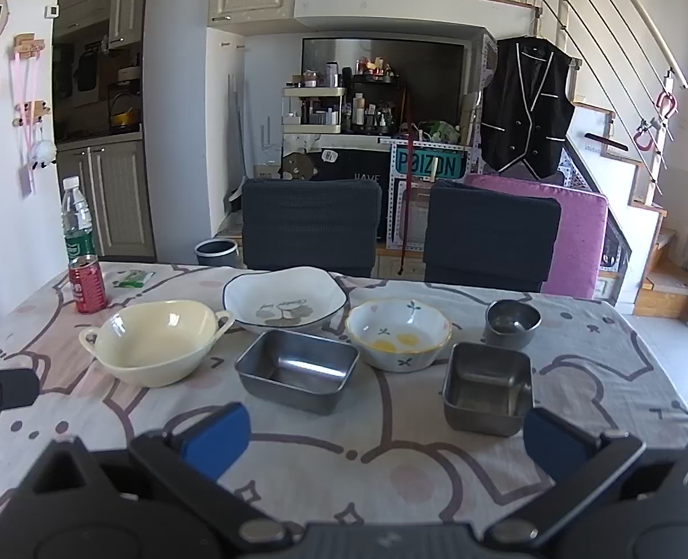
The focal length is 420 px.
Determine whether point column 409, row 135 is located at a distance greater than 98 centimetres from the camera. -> Yes
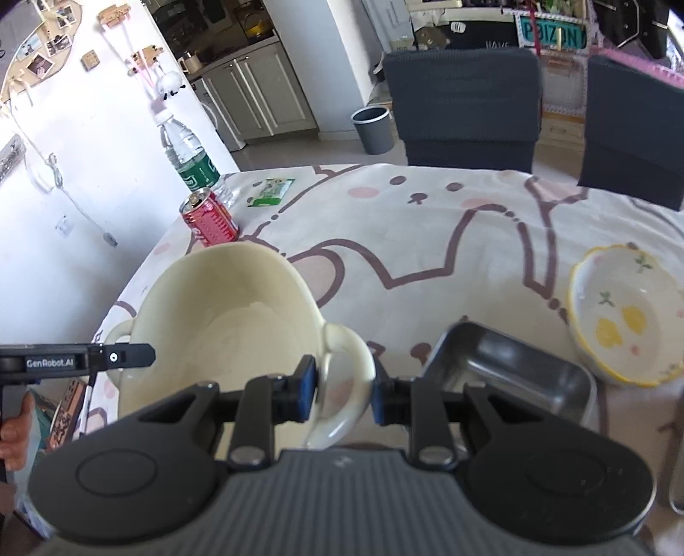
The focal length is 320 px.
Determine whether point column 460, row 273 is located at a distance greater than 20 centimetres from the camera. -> Yes
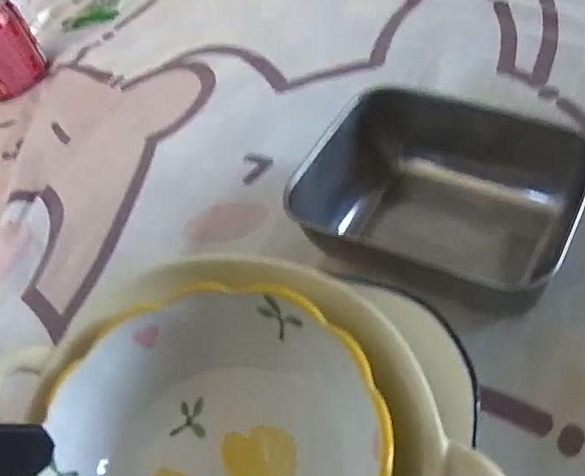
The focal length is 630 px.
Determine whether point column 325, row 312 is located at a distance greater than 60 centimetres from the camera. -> No
